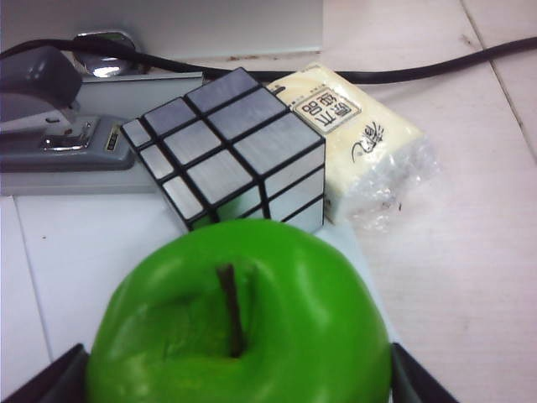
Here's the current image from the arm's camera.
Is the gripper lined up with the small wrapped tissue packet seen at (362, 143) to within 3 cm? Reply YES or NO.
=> NO.
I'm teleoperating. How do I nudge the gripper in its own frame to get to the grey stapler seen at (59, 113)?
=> 9.7 cm left; 2.0 cm up; 11.6 cm forward.
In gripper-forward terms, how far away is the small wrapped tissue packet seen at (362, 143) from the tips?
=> 9.6 cm.
